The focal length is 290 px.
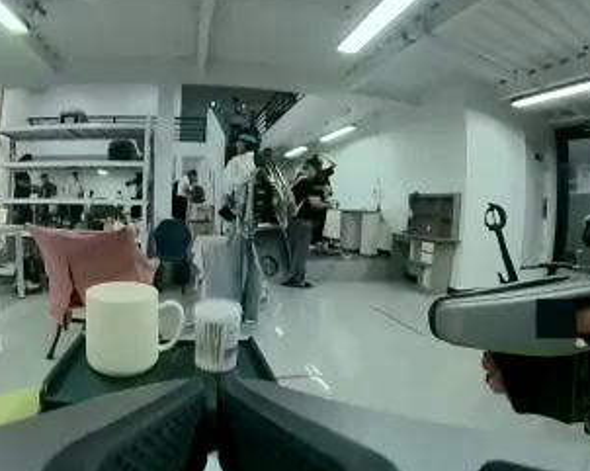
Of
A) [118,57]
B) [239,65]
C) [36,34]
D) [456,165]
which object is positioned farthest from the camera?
[456,165]

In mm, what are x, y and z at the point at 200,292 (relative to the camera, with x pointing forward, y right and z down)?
(2607, -856, 531)

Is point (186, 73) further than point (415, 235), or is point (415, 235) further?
point (415, 235)

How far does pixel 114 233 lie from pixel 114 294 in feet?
3.833

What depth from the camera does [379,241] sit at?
574.6 centimetres

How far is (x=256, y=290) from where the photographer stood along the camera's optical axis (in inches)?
102.10

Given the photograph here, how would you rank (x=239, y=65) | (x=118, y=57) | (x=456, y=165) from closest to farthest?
(x=118, y=57), (x=239, y=65), (x=456, y=165)

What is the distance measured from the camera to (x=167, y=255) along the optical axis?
3257mm

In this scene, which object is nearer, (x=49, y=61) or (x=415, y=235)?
(x=49, y=61)

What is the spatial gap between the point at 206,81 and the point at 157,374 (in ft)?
13.253

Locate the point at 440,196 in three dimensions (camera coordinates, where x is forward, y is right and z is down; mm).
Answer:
(4544, 2229, -582)

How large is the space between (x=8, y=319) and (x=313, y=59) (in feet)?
14.814

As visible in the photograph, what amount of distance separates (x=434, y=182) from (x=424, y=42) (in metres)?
2.154

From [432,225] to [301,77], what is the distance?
2961mm

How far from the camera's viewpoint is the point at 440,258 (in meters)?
4.374

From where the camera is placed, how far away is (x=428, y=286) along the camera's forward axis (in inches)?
173.39

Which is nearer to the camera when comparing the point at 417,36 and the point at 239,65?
the point at 417,36

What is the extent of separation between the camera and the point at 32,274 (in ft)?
8.100

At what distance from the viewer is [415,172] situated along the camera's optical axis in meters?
5.023

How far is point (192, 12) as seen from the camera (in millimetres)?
2428

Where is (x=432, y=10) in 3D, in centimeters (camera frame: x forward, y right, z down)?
(252.9, 146.3, -213.9)

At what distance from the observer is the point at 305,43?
328.9 cm

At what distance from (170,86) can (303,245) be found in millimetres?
2734
